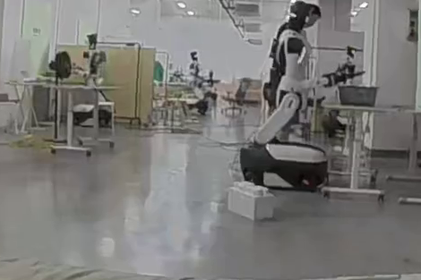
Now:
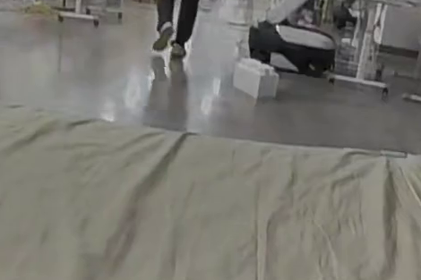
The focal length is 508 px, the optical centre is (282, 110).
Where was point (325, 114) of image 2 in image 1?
[323, 229]
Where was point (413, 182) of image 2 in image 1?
out of view
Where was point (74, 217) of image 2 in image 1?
out of view
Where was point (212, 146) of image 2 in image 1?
out of view
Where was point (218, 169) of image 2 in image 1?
out of view
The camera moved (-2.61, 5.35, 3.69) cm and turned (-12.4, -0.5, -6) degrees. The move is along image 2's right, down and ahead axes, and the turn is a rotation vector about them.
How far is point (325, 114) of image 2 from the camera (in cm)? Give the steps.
Match in image 1: (323, 229)
Lens distortion: small
Without the rotation = (323, 229) rotated by (12.4, 0.5, 6) degrees = (320, 121)
Parallax in y = 121 - 114 = 7 px, too small to triangulate
Depth ≈ 309.2 cm
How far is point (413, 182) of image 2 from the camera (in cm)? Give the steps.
Match in image 1: out of view, so can't triangulate
Depth ≈ 88.1 cm
